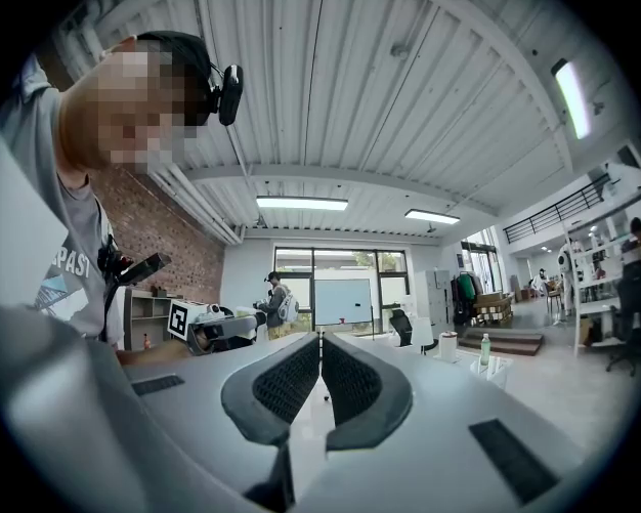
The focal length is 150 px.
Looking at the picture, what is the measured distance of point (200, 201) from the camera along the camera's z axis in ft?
5.501

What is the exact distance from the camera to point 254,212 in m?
2.779

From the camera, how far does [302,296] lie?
11.680 ft

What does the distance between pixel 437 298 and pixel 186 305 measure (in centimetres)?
436.0

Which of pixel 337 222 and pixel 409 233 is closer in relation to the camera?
pixel 337 222

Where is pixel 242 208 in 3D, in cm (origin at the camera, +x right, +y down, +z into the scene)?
(-143.6, -88.7, 260.8)

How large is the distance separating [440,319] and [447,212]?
2483 millimetres

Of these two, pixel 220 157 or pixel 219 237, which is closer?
pixel 220 157

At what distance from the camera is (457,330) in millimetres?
3029

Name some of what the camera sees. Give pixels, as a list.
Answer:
- bottle (484, 349)

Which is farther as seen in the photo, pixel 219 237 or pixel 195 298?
pixel 219 237

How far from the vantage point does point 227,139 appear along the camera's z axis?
129.5cm

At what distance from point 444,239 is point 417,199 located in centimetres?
260.2

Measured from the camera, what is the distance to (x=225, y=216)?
2.818 m

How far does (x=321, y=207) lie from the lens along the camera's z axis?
2.052 metres

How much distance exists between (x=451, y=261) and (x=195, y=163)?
6.454m

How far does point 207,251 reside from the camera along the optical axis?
2546 millimetres

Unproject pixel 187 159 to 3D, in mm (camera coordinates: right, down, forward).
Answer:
(-1648, -1220, 1390)
